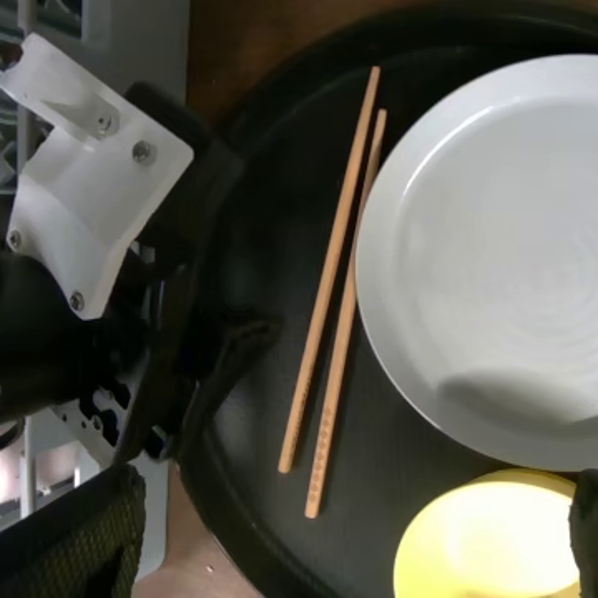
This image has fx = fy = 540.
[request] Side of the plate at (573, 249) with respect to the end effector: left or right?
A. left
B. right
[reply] B
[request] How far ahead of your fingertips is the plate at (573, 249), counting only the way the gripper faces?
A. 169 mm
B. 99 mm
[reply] A
